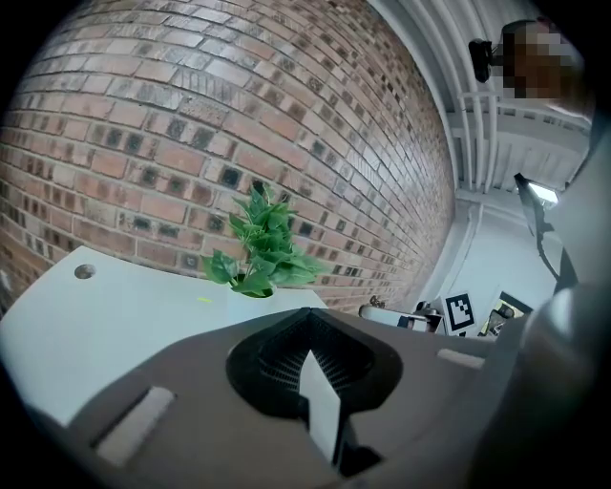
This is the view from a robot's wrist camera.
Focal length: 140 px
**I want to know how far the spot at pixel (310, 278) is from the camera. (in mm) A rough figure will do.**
308 millimetres

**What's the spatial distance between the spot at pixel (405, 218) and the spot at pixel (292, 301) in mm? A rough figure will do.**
847 millimetres

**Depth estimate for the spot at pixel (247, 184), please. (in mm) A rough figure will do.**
338 millimetres

